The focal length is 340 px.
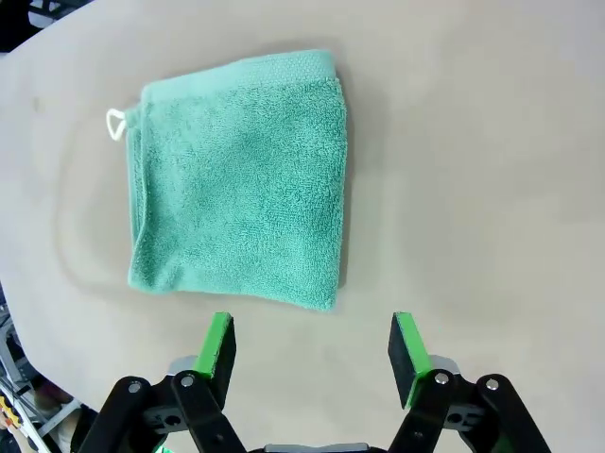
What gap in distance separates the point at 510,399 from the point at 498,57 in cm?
20.5

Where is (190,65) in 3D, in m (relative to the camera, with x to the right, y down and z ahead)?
(-0.092, -0.137, 0.245)

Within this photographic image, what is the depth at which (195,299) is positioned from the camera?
0.31m

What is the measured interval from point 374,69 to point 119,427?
23.3 centimetres

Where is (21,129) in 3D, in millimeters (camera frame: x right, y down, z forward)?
(-392, -145, 342)

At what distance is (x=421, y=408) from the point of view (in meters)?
0.08

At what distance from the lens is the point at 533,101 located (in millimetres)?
179

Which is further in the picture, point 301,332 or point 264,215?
point 301,332

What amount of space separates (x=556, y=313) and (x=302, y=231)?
20.7cm

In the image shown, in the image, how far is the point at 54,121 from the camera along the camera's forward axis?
0.31 m

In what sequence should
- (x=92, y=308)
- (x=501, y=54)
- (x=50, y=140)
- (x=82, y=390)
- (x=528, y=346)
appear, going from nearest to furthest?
(x=501, y=54) → (x=528, y=346) → (x=50, y=140) → (x=92, y=308) → (x=82, y=390)

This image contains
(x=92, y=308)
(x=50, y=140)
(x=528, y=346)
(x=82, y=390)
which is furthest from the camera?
(x=82, y=390)

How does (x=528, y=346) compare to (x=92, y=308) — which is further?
(x=92, y=308)

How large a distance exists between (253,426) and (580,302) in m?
0.34

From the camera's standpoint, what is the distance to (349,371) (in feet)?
0.91

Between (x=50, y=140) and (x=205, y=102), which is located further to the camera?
(x=50, y=140)

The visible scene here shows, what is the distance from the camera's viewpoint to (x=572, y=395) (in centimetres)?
21.7

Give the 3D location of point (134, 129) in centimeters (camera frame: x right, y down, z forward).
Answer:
(-14.5, -8.9, 26.0)

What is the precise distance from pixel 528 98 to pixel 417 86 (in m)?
0.08

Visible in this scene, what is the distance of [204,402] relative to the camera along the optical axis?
0.09m

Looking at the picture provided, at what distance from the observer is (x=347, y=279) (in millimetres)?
255

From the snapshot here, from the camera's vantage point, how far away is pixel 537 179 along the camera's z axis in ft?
0.63

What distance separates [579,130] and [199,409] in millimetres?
264
